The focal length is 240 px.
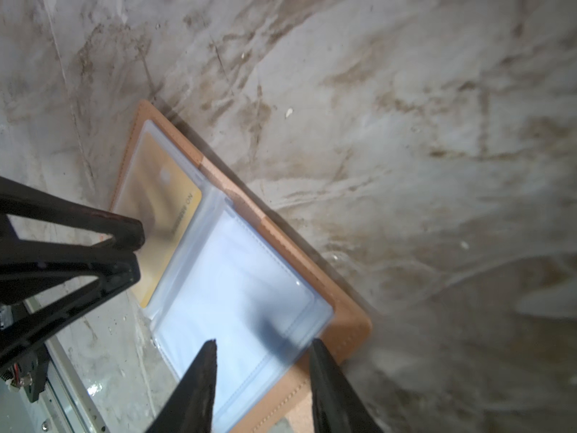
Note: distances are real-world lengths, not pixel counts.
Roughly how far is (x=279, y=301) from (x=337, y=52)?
95mm

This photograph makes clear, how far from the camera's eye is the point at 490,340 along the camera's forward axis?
80 millimetres

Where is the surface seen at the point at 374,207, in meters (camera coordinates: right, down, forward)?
(0.030, -0.003, 0.091)

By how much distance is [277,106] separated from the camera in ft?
0.343

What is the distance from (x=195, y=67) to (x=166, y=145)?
4.1 centimetres

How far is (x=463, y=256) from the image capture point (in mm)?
81

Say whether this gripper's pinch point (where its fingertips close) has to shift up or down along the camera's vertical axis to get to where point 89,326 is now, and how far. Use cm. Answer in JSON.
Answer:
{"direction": "down", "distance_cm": 3.8}

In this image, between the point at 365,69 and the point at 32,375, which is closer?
the point at 365,69

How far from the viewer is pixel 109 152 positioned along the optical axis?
0.163 metres

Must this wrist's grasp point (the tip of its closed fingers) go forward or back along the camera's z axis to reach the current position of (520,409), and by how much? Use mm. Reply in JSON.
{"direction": "back", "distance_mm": 17}

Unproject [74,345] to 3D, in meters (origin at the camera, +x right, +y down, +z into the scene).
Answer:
(-0.200, 0.112, 0.207)

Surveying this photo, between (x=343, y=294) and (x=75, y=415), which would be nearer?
(x=343, y=294)

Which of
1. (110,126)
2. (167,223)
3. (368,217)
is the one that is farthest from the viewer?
(110,126)

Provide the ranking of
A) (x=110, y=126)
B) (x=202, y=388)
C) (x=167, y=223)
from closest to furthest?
(x=202, y=388) → (x=167, y=223) → (x=110, y=126)

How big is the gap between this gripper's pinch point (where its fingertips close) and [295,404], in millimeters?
31

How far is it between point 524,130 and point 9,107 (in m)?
0.438

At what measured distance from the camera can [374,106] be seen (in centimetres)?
8.9

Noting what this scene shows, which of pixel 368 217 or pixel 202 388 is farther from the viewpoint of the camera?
pixel 368 217

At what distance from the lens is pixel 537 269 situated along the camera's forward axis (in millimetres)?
75

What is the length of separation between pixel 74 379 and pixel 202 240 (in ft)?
0.765

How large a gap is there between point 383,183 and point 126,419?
0.237 metres

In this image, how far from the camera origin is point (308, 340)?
10.2cm

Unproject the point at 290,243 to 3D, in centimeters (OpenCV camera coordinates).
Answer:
(0.0, 1.1, 10.4)

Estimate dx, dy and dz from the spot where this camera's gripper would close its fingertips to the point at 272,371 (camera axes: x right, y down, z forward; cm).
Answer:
(0.2, 1.4, 1.3)

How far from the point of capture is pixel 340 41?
0.303ft

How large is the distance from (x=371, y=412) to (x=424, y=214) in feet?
0.237

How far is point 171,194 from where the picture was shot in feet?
0.409
